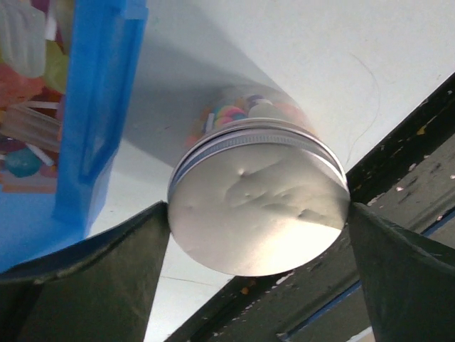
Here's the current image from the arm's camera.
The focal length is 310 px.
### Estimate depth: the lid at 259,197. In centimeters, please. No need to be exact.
13 centimeters

